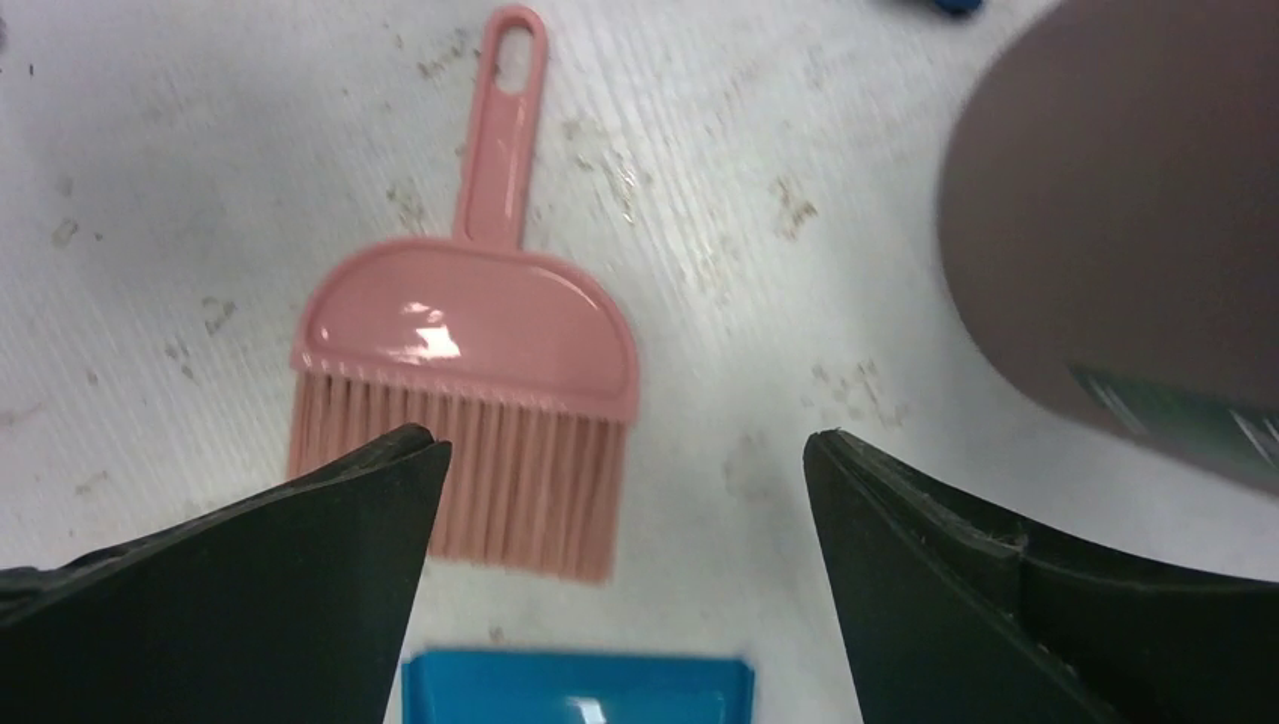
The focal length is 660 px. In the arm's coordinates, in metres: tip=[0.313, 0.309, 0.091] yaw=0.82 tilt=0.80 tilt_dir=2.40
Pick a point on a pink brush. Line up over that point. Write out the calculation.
Pink brush: at (463, 335)
Spot straight below the gripper: (627, 395)
Offset right in the image ≈ -0.058 m
Offset up in the image ≈ 0.021 m
Image right, in the arm's axes = (cos(yaw), sin(yaw)) = (cos(0.82), sin(0.82)) = (0.682, 0.731)
Image up, in the arm's axes = (-sin(yaw), cos(yaw)) = (-0.731, 0.682)
Move = offset right · image right + offset up · image up = -0.058 · (0.682, 0.731) + 0.021 · (-0.731, 0.682) = (-0.055, -0.028) m
Target = tip + move = (0.313, 0.309) + (-0.055, -0.028) = (0.258, 0.281) m
Distance to move = √((-0.055)² + (-0.028)²) = 0.062 m
Lined up to begin with (within 0.02 m)? 0.062 ≥ 0.02, so no
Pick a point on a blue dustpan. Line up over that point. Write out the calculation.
Blue dustpan: at (477, 687)
Spot straight below the gripper: (627, 395)
Offset right in the image ≈ -0.055 m
Offset up in the image ≈ -0.111 m
Image right, in the arm's axes = (cos(yaw), sin(yaw)) = (cos(0.82), sin(0.82)) = (0.682, 0.731)
Image up, in the arm's axes = (-sin(yaw), cos(yaw)) = (-0.731, 0.682)
Move = offset right · image right + offset up · image up = -0.055 · (0.682, 0.731) + (-0.111) · (-0.731, 0.682) = (0.044, -0.116) m
Target = tip + move = (0.313, 0.309) + (0.044, -0.116) = (0.357, 0.193) m
Distance to move = √(0.044² + (-0.116)²) = 0.124 m
Lined up to begin with (within 0.02 m)? 0.124 ≥ 0.02, so no
